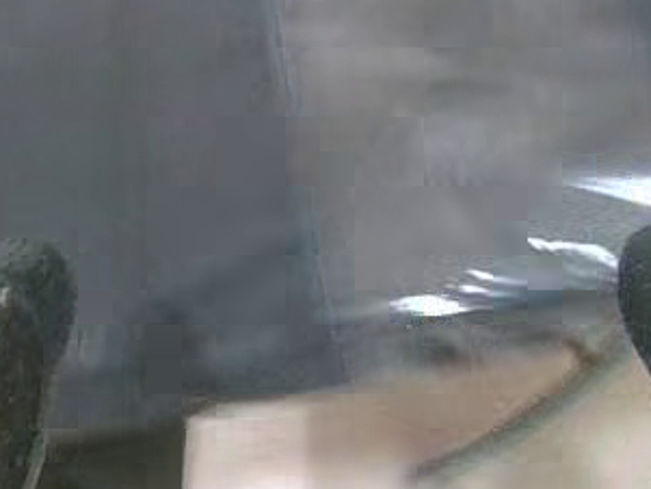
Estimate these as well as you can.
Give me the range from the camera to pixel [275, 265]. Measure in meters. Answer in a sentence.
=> Pixel [275, 265] lies at roughly 0.189 m from the camera.
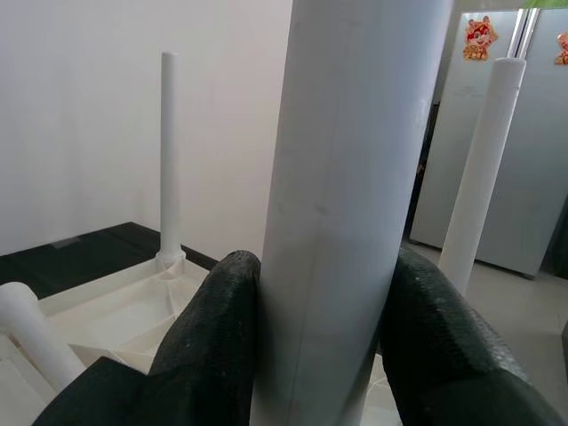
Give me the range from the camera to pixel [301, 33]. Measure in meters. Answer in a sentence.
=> Pixel [301, 33] lies at roughly 0.066 m from the camera.
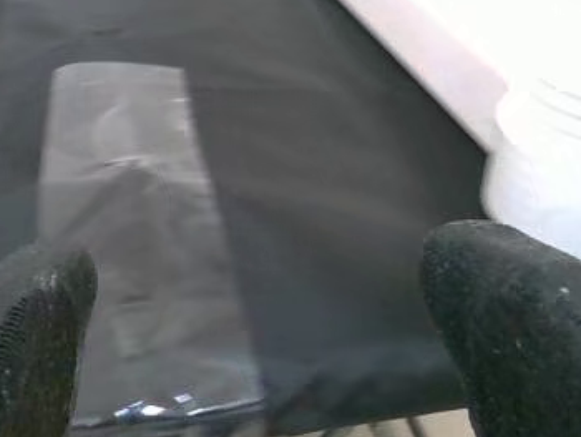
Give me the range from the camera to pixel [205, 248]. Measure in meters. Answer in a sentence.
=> Pixel [205, 248] lies at roughly 0.229 m from the camera.
